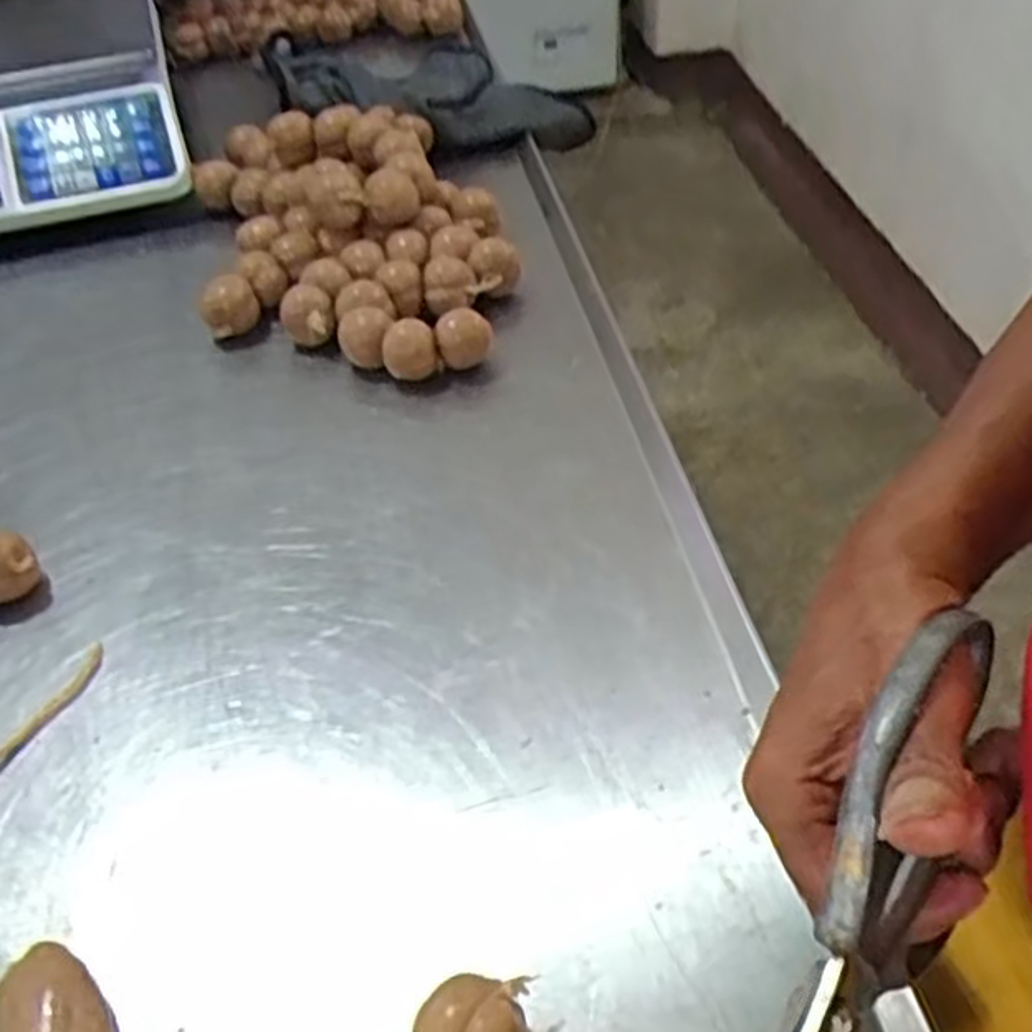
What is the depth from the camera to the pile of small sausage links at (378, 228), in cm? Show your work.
Edge pixels: (204, 288), (516, 288)
Actual size parallel to the image plane ≈ 21.8 cm
Size in the image = 516 - 204 = 312 px
Focal length ≈ 1020 px
Depth = focal length * actual size / size in the image = 1020 * 21.8 / 312 = 71.3 cm
